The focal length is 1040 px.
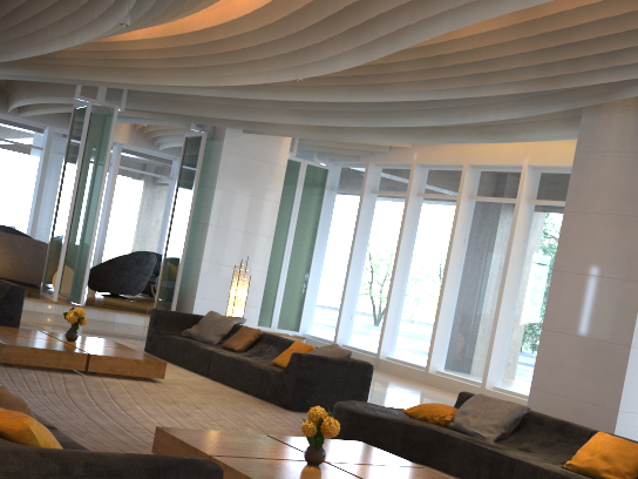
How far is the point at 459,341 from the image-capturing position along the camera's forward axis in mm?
15887

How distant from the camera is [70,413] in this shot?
26.0 feet

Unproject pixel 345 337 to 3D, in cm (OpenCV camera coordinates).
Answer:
(47, 174, 1849)

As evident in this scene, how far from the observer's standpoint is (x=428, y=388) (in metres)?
15.6

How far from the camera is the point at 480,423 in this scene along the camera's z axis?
8260 millimetres

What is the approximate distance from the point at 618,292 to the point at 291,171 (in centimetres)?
1002

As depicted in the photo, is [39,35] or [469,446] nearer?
[469,446]

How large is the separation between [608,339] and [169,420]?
429 cm

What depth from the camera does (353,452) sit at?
7.01 m

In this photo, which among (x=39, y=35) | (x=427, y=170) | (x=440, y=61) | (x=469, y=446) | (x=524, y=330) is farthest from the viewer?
(x=427, y=170)

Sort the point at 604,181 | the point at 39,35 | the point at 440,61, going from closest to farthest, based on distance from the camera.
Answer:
the point at 604,181
the point at 440,61
the point at 39,35

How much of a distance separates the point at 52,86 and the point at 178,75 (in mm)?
5528

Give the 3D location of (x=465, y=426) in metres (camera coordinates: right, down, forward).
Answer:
(1.19, 1.52, 8.33)

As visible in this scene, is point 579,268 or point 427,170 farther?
point 427,170

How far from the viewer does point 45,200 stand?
24215mm

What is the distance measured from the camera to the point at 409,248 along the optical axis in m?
17.4

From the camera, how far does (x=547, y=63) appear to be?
9713mm

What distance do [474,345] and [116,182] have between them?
12.1 m

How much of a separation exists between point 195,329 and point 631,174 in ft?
18.9

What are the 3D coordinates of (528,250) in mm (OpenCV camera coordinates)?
(3039, 155, 14943)

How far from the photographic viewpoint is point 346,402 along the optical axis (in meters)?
9.04

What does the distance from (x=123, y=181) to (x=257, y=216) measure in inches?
304

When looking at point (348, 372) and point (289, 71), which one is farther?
point (289, 71)
